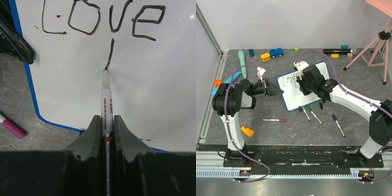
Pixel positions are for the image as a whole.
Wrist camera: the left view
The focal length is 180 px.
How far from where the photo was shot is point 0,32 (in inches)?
6.78

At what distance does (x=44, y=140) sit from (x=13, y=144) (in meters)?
0.05

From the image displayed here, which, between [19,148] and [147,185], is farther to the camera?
[19,148]

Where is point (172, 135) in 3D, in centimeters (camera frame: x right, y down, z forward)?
(9.8, 4.9, 22.6)

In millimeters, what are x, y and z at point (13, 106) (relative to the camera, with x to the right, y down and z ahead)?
(-141, 15, 305)

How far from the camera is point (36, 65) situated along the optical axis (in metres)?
0.20

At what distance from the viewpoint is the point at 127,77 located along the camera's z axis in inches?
7.08

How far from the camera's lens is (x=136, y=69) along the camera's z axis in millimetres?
170

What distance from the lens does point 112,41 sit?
0.512 ft

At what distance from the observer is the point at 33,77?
21.4 cm

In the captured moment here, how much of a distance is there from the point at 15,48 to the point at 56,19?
5.5cm

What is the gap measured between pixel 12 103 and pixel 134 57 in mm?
233

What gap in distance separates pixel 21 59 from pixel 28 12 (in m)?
0.05

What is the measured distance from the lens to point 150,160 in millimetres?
36

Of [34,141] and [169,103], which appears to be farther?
[34,141]

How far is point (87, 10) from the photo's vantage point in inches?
5.64

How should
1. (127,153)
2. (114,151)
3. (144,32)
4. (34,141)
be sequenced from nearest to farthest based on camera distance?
(127,153) < (114,151) < (144,32) < (34,141)

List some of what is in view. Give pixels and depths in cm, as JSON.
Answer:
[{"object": "whiteboard", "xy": [192, 82], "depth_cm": 16.4}, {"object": "marker", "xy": [105, 95], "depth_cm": 14.2}]
